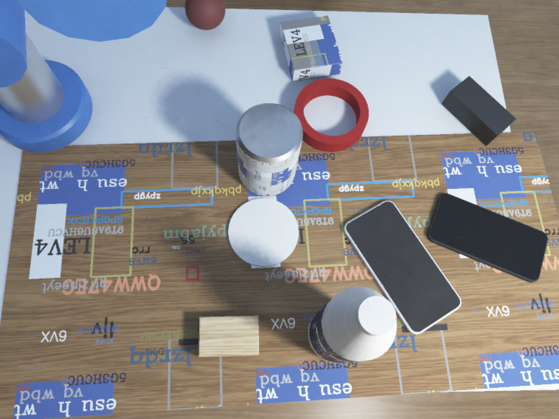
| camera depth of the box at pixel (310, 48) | 25.6 inches |
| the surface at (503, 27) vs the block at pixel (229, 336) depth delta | 39.1 inches |
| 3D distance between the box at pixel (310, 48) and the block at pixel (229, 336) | 15.7 inches |
